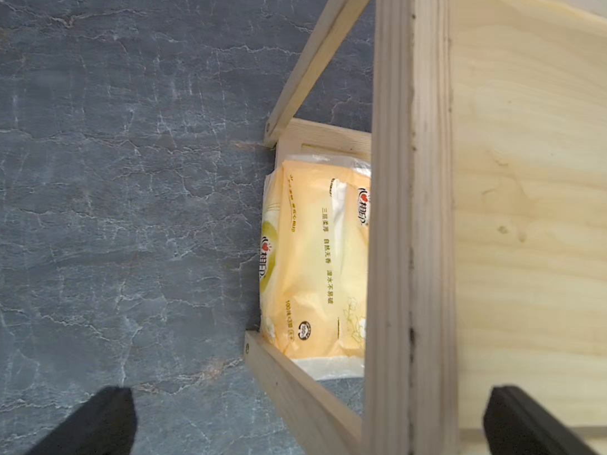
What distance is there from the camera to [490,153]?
127mm

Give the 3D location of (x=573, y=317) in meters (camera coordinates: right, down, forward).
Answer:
(0.089, 0.027, 0.127)

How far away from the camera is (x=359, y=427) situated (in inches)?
4.31

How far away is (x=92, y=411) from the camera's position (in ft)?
0.304

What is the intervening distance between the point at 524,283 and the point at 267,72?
27.5cm

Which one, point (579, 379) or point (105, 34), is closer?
point (579, 379)

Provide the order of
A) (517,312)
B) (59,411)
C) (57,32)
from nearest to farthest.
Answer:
(517,312) → (59,411) → (57,32)

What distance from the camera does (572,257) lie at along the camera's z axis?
5.15 inches

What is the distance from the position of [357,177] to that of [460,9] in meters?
0.160

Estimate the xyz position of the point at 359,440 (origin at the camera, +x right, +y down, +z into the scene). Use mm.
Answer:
(15, 52, 103)

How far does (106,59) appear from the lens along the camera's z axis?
292 millimetres

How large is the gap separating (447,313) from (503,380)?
0.036 meters

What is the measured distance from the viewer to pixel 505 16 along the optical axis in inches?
5.29

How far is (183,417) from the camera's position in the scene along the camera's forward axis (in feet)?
0.929

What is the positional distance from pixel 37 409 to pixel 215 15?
312mm

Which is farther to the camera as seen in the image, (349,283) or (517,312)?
(349,283)

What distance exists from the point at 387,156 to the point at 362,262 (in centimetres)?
17.3

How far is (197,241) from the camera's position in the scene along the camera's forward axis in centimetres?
29.7

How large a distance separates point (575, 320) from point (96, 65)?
33.7 cm

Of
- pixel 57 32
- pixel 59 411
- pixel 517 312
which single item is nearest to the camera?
pixel 517 312

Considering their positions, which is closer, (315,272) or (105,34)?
(315,272)

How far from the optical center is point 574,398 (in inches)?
4.79

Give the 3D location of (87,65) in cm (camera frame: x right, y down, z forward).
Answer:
(-17.1, -12.1, 28.7)
